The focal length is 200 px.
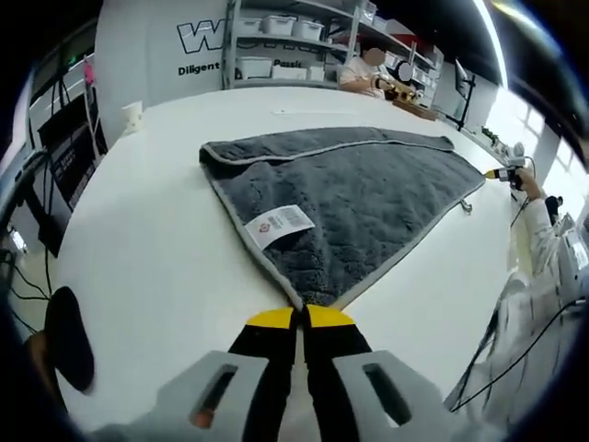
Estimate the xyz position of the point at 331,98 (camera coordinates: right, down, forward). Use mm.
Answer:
(157, -565, 762)

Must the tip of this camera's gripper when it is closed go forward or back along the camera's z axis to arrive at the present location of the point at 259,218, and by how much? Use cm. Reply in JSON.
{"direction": "forward", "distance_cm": 3.8}

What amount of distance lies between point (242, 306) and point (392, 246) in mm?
140

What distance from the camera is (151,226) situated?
0.529 feet

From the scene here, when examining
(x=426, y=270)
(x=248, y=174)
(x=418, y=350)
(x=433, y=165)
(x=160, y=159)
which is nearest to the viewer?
(x=418, y=350)

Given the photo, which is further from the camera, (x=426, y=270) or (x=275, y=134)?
(x=275, y=134)

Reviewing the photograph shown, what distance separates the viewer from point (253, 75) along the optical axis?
1786 millimetres

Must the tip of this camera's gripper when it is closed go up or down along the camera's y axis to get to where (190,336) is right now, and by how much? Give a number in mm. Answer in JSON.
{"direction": "down", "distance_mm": 29}

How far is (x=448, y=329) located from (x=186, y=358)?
0.21 metres

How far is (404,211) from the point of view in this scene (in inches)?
8.03

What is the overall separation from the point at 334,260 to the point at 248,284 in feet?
0.22

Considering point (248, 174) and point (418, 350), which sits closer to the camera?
point (418, 350)

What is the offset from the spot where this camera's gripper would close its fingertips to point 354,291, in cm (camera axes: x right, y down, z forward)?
(4.5, 0.2, 0.8)

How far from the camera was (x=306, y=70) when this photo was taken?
2.00 m

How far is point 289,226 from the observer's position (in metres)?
0.16

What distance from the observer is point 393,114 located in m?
0.73

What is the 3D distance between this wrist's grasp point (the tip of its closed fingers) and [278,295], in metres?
0.01

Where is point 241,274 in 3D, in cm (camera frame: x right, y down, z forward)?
(-4.3, 4.1, 14.1)

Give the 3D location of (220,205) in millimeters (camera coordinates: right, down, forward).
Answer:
(-80, -15, 190)

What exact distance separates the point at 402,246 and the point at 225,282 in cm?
16.3

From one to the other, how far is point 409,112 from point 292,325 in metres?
1.43

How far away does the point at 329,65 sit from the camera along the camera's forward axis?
2255 mm

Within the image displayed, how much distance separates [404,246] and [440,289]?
0.196 ft

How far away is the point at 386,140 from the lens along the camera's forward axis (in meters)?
0.36

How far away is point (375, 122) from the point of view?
0.52 meters

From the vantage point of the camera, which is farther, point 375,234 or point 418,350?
point 375,234

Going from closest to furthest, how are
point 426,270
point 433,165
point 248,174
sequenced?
point 426,270
point 248,174
point 433,165
